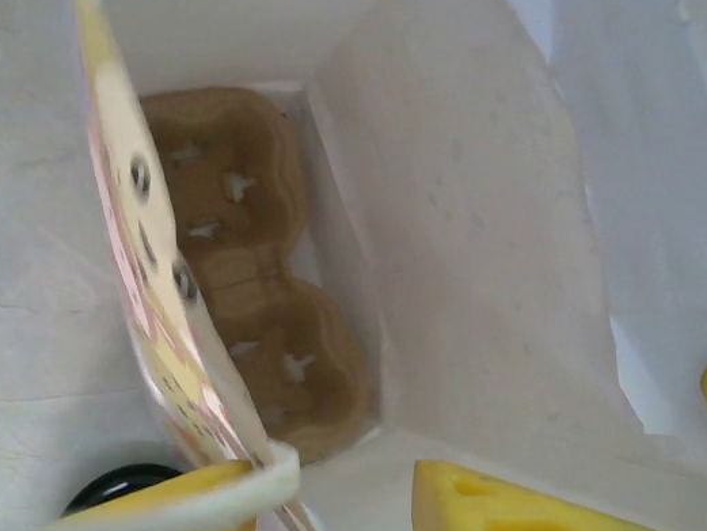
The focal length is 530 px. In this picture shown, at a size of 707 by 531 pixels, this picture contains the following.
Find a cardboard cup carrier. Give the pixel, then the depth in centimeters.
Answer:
[243,272], 28.0 centimeters

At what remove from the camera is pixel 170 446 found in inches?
12.50

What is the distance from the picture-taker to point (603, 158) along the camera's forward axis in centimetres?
16.4

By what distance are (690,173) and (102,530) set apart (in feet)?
0.508

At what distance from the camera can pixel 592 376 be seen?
7.03 inches

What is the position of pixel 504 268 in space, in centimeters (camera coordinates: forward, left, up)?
(20.6, -5.7, -0.1)

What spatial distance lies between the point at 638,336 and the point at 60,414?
0.968 ft

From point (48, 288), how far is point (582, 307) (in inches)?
11.08

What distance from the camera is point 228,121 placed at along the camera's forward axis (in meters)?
0.271

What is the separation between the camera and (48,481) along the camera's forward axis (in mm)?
289

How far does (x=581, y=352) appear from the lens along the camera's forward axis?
0.182 meters

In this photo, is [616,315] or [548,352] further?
[548,352]

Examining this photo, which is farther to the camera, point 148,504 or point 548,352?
point 548,352

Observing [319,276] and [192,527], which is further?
[319,276]

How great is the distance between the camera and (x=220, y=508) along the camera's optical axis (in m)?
0.069

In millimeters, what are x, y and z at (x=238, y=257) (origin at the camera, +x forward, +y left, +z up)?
(278, 61, 4)

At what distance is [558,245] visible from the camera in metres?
0.184

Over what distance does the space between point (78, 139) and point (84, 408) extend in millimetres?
160
